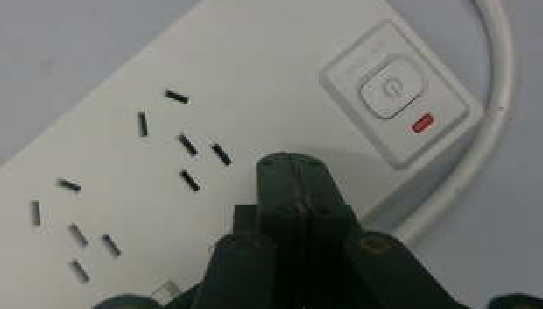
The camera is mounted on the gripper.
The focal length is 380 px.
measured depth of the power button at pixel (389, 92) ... 11 cm
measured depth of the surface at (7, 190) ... 12 cm
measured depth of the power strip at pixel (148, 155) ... 12 cm
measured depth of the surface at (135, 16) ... 15 cm
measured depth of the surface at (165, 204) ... 12 cm
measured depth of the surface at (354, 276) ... 7 cm
